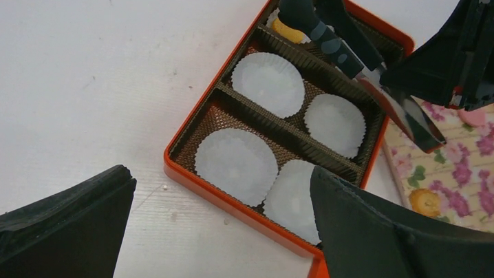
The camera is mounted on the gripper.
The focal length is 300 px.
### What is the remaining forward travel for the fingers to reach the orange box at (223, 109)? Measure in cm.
17.1 centimeters

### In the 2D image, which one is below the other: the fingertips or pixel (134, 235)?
pixel (134, 235)

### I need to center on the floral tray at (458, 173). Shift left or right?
right

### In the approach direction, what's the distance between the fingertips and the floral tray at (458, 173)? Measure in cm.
14.4 centimeters

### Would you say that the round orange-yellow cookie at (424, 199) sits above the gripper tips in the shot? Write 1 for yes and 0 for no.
0

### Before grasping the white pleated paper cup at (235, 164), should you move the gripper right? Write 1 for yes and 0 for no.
1

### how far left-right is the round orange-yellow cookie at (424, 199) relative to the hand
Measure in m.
right 0.256 meters

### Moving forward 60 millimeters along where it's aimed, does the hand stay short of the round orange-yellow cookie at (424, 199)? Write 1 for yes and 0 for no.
1

